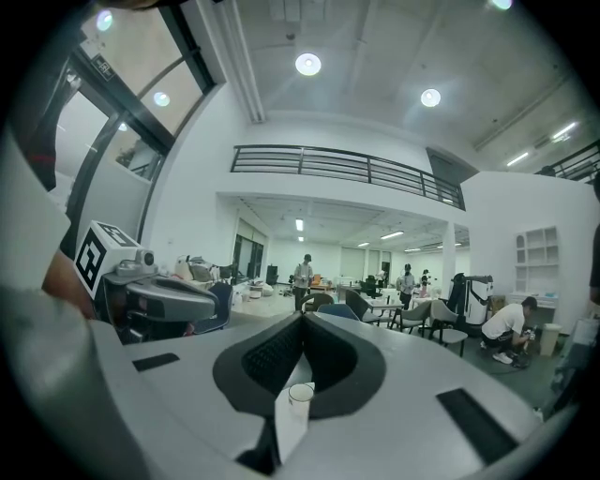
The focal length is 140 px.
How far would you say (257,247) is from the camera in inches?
255.46

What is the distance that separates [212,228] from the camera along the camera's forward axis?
9.721 ft

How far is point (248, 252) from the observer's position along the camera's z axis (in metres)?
5.902

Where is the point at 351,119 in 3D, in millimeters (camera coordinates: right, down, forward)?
(1501, -3697, 3436)

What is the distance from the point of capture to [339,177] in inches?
123.56

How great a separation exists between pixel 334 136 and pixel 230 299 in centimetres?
459.9

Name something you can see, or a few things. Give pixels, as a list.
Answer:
- cup (300, 394)

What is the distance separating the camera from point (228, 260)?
3795mm

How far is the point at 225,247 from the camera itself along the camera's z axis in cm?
361.4

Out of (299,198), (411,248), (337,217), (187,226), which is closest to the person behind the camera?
(187,226)

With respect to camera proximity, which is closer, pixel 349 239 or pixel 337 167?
pixel 337 167

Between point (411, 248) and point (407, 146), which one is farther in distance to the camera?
point (411, 248)

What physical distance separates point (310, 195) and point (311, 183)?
28.6 centimetres

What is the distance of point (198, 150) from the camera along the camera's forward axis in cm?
208.5

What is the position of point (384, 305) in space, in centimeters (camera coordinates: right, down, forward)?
(171.7, 135.3, 254.7)

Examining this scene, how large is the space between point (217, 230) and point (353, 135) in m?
4.671

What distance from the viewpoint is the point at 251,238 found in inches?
235.11

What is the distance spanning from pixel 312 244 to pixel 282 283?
97.78 inches
